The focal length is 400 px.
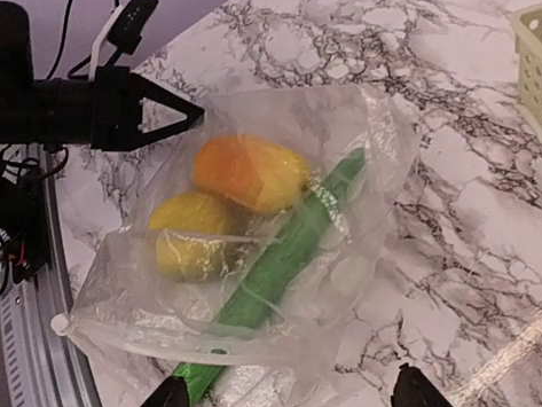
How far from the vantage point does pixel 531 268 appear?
0.728 ft

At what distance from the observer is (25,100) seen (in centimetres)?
26.3

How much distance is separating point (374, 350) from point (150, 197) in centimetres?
25.9

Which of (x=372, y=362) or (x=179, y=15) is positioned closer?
(x=372, y=362)

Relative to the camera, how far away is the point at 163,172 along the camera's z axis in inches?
15.59

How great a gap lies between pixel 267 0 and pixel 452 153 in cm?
37.0

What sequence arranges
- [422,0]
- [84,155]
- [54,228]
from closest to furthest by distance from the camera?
[422,0]
[54,228]
[84,155]

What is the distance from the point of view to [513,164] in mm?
261

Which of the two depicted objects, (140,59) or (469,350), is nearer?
(469,350)

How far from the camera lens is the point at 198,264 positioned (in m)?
0.283

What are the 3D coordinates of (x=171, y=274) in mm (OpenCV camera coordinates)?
(-74, 53, 286)

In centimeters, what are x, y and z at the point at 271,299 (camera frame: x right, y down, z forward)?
(0.0, 6.8, 27.5)

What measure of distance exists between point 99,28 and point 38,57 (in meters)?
0.113

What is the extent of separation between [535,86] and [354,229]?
178mm

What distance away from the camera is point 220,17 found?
545 millimetres

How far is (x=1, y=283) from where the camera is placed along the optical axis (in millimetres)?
442

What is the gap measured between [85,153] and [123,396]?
33.8 cm

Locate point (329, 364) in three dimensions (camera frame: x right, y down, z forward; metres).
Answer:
(0.039, 0.108, 0.248)

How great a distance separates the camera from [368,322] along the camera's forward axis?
0.830ft

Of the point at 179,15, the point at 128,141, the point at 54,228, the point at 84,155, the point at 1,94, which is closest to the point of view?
the point at 1,94

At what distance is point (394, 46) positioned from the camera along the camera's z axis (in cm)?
37.2

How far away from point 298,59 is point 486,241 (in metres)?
0.282

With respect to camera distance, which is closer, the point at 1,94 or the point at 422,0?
the point at 1,94
